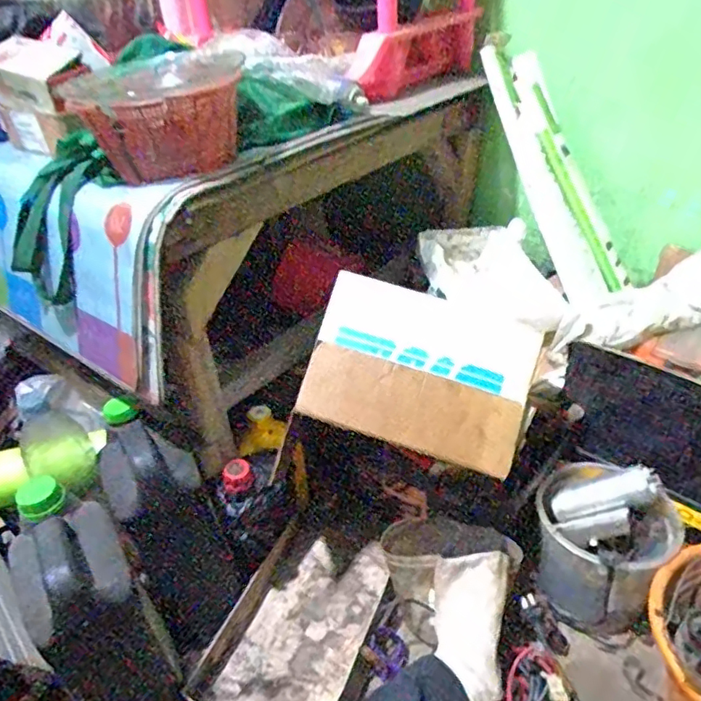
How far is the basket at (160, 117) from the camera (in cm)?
67.2
